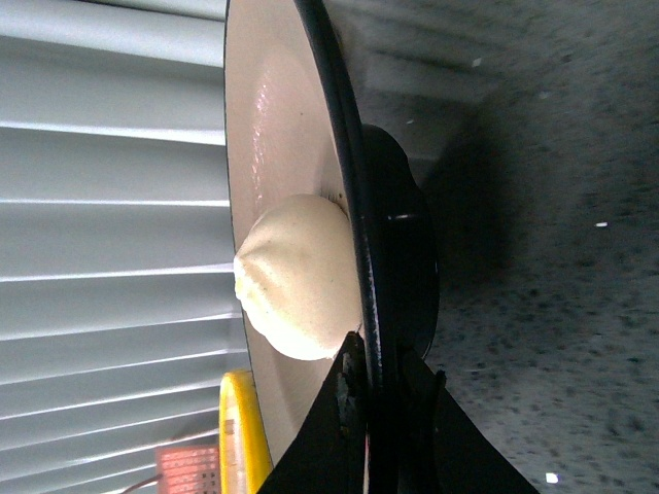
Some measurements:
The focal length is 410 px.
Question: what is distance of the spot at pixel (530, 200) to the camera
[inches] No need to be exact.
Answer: 5

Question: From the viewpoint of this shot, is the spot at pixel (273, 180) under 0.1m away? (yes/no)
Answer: no

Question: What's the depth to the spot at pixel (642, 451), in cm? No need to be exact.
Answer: 10

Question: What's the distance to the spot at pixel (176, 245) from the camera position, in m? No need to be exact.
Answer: 0.73

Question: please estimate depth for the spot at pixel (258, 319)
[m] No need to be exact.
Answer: 0.14

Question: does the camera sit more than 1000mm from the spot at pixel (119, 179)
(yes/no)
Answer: no

